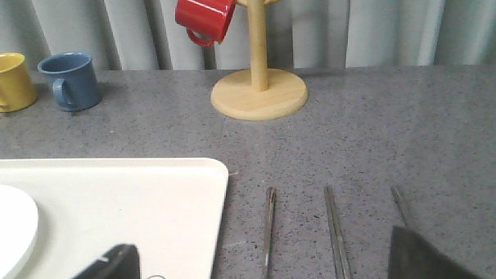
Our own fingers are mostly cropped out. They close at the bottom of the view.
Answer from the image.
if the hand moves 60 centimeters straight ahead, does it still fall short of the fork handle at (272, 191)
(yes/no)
No.
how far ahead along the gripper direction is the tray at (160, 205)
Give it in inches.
11.4 inches.
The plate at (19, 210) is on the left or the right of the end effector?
Left.
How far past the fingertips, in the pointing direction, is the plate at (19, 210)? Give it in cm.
27.5 centimeters.
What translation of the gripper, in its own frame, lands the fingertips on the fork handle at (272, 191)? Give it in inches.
Right: 0.3 inches, down: 4.6 inches and forward: 12.0 inches.
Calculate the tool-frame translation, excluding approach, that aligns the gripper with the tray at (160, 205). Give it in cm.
Left: 11.1 centimeters and down: 12.7 centimeters.
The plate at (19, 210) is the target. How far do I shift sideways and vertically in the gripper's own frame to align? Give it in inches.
Left: 10.0 inches and down: 4.9 inches.
